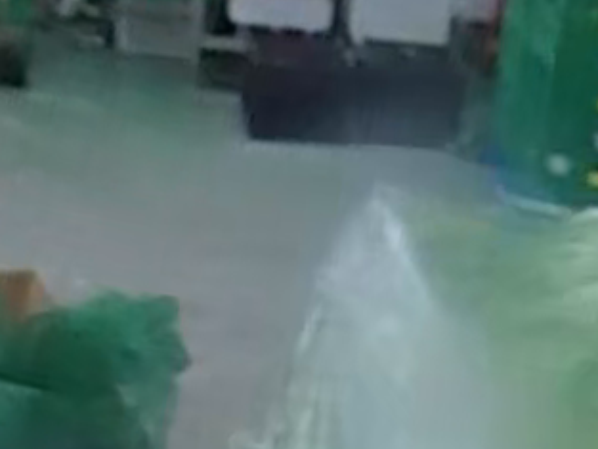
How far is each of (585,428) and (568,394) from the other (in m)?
0.039

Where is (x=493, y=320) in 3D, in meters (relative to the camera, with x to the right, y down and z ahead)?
(0.266, 0.130, 1.931)

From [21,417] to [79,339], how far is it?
0.453ft

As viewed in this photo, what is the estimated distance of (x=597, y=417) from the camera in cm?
150.1

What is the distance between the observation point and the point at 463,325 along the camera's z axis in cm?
166.3

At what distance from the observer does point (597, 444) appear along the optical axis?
152.0 cm

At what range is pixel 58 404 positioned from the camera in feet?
5.727

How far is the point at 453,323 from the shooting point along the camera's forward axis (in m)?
1.676

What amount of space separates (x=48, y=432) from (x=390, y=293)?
1.486 feet

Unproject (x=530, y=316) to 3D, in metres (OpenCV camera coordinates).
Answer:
(0.310, 0.122, 1.898)

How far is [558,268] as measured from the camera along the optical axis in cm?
197.3

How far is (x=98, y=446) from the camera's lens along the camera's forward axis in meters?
1.700

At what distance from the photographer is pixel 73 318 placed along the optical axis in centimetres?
180.7

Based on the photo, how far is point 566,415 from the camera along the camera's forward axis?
149.8 cm

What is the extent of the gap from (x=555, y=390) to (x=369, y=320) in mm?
303

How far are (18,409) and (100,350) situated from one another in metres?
0.135

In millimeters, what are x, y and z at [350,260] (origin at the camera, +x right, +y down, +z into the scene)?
(69, 48, 1882)
